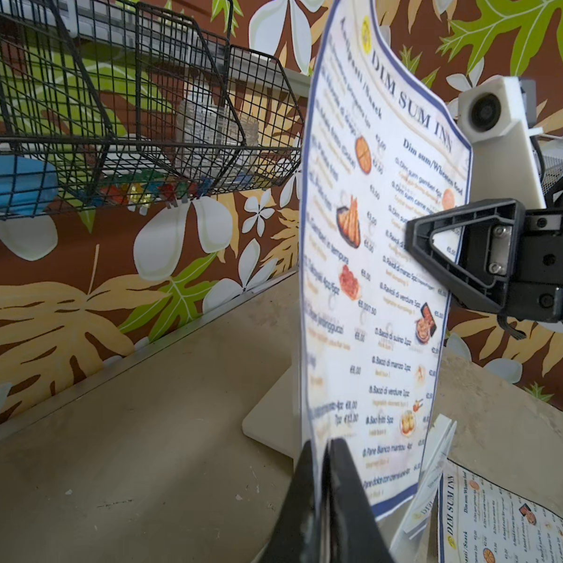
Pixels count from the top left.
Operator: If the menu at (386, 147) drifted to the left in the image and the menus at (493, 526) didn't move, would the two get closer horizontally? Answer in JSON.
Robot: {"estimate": "no"}
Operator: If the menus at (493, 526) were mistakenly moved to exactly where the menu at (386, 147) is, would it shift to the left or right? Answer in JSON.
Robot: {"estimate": "left"}
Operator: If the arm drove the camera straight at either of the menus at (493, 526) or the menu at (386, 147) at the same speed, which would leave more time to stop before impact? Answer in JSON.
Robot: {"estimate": "the menus"}
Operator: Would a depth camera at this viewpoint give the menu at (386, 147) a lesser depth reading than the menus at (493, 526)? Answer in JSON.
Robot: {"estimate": "yes"}
